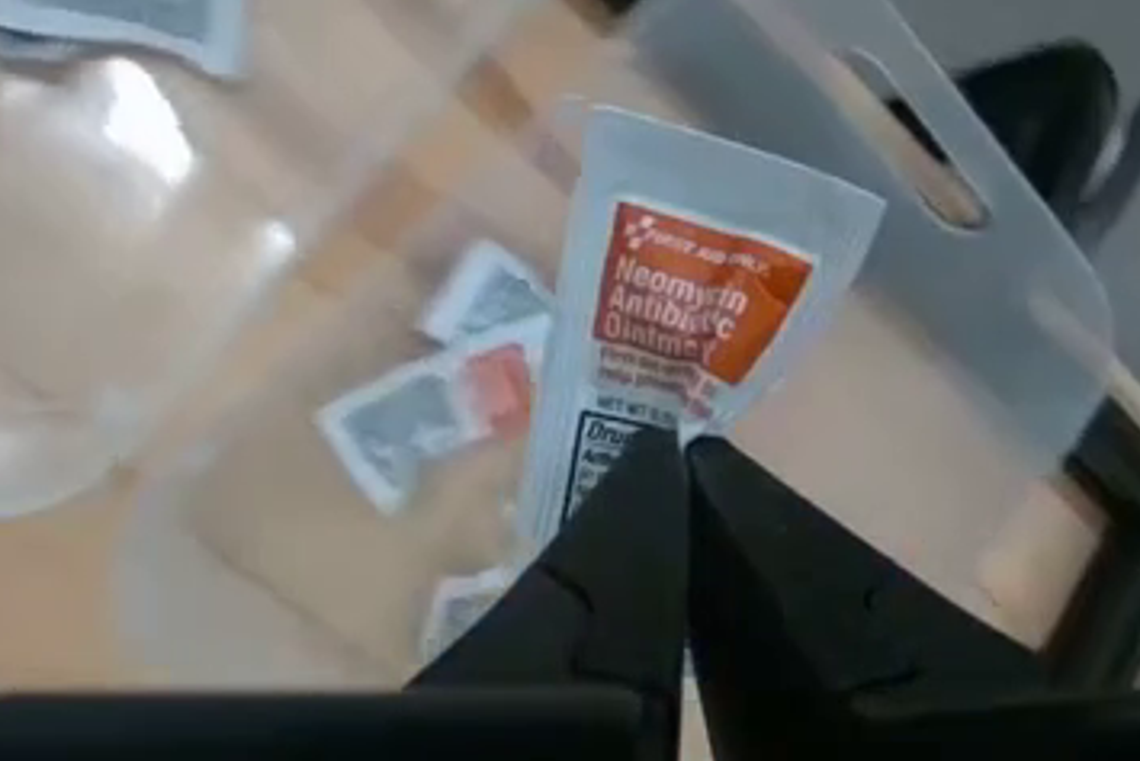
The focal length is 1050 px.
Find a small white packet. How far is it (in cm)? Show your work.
Location: (492, 293)
Opposite edges: (427, 303), (532, 271)
Span in pixels = sqrt((532 - 427)^2 + (303 - 271)^2) = 110 px
True span ≈ 2.8 cm
Distance = focal length * true span / span in pixels = 1050 * 2.8 / 110 = 26.7 cm
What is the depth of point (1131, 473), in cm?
33.6
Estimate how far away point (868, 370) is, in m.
0.304
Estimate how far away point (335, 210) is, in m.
0.261
